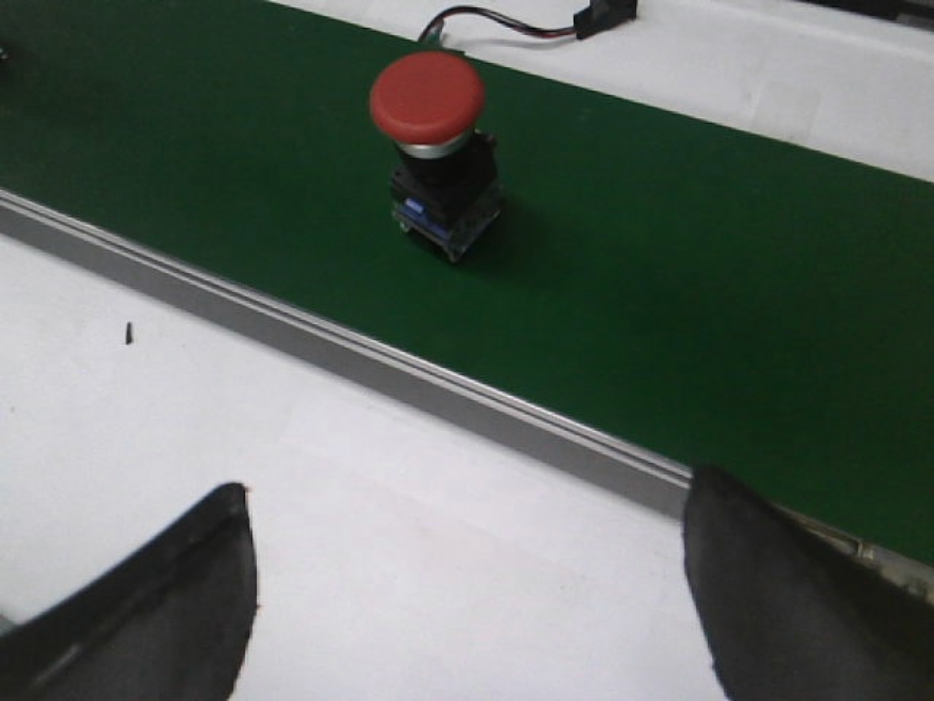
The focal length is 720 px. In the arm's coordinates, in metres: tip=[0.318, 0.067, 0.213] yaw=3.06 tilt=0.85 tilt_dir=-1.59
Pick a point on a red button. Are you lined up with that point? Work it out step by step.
Red button: at (434, 154)
Spot straight below the gripper: (516, 641)
Error right in the image ≈ -0.016 m
Error up in the image ≈ 0.137 m
Image right, in the arm's axes = (cos(yaw), sin(yaw)) = (cos(3.06), sin(3.06)) = (-0.997, 0.082)
Image up, in the arm's axes = (-sin(yaw), cos(yaw)) = (-0.082, -0.997)
Move = error right × image right + error up × image up = -0.016 × (-0.997, 0.082) + 0.137 × (-0.082, -0.997) = (0.005, -0.138) m
Target = tip + move = (0.318, 0.067) + (0.005, -0.138) = (0.323, -0.071) m
Length of the move = √(0.005² + (-0.138)²) = 0.138 m
Lined up (within 0.02 m)? 0.138 ≥ 0.02, so no
